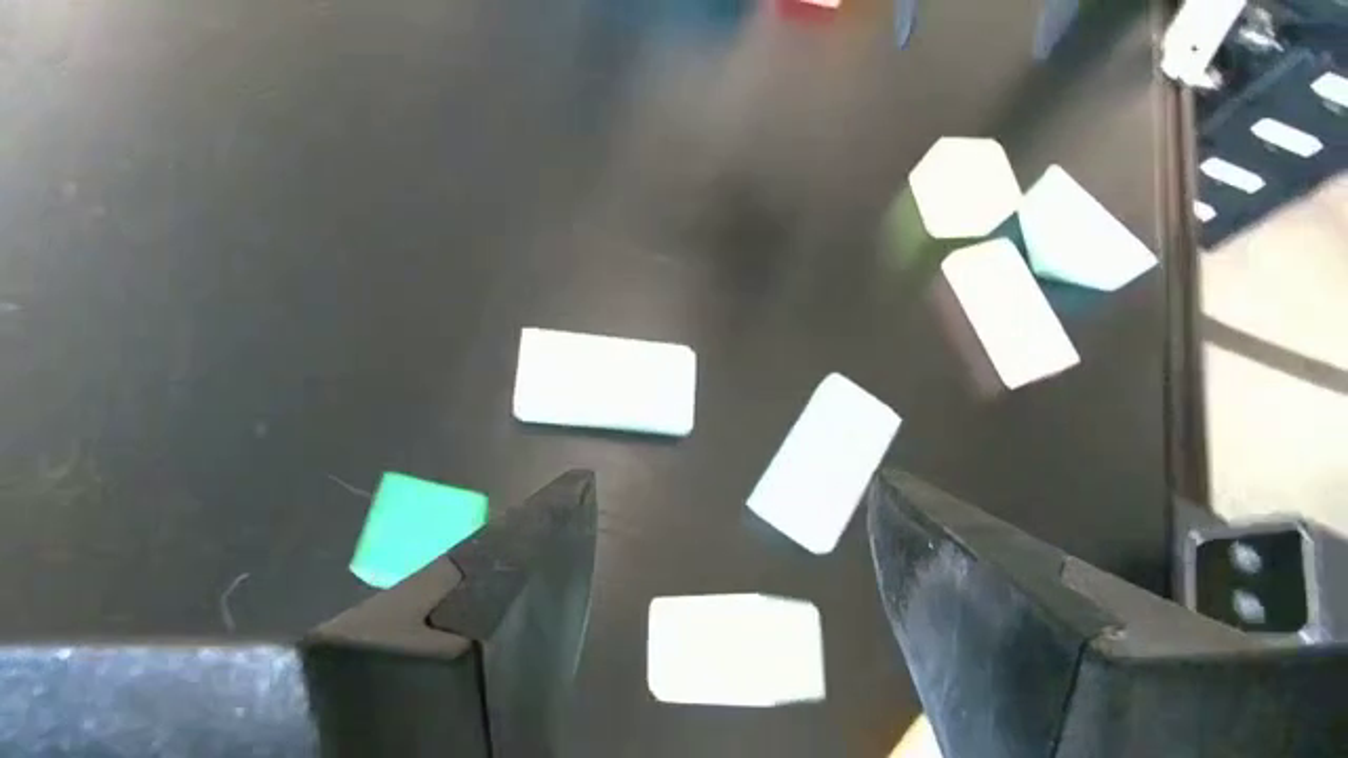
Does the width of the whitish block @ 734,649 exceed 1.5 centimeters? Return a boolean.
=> True
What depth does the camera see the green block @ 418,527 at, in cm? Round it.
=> It's about 19 centimeters away.
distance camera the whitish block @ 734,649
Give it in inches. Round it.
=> The depth is 9 inches.
